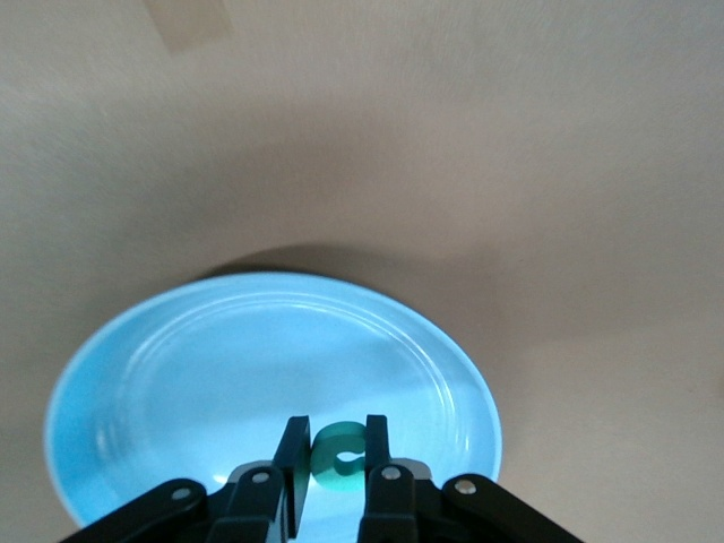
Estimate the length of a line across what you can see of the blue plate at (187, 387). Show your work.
Actual size ≈ 16.8 cm
Opposite edges: (49, 412), (473, 365)
Apparent size = √((473 − 49)² + (412 − 365)²) = 427 px
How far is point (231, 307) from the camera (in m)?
0.177
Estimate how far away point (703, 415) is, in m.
0.228
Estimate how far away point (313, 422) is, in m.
0.207
